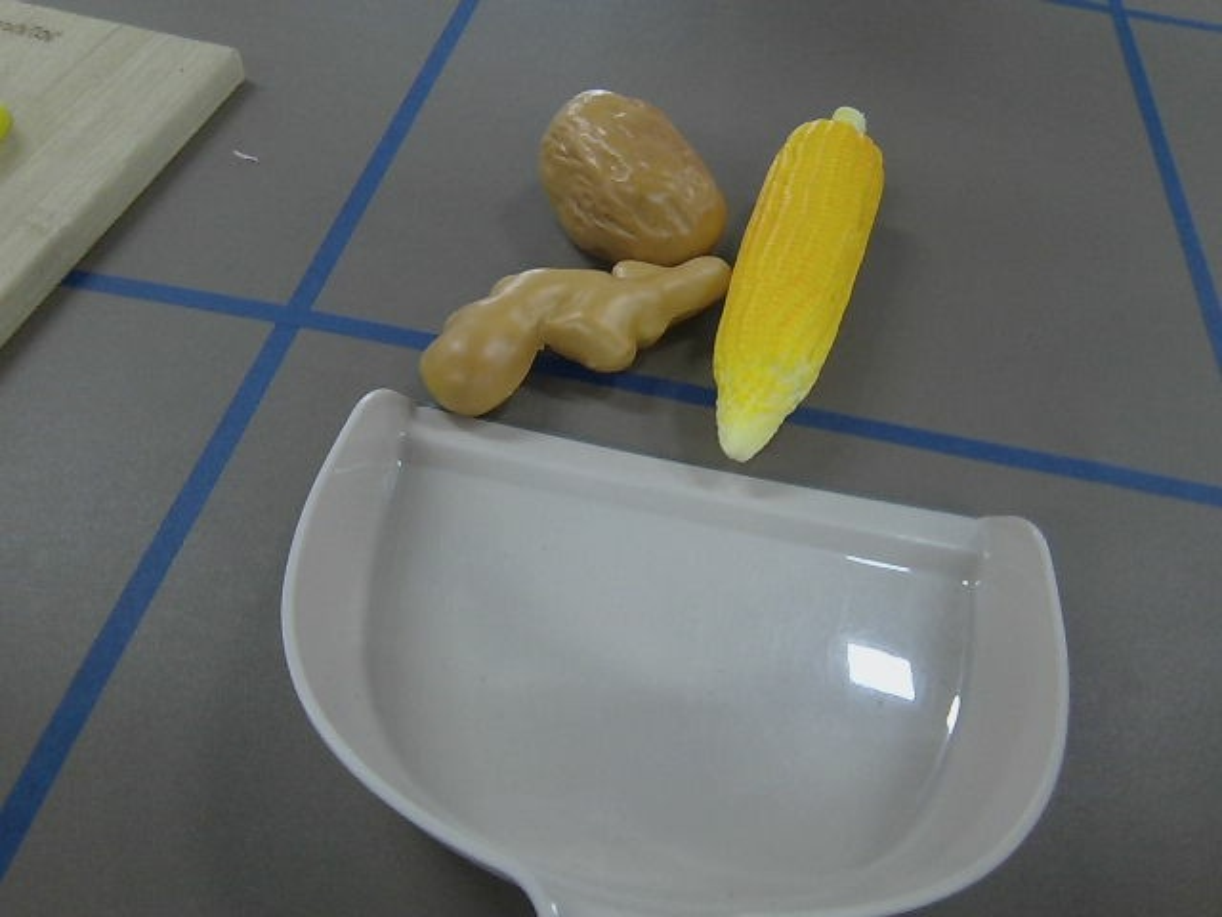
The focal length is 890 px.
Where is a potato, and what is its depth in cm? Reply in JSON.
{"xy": [634, 195], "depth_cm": 35.9}
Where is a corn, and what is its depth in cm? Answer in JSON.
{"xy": [812, 218], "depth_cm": 35.0}
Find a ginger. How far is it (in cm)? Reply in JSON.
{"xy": [583, 314], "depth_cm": 33.8}
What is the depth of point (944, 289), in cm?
40.1
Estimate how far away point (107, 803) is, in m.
0.250
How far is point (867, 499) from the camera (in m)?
0.327
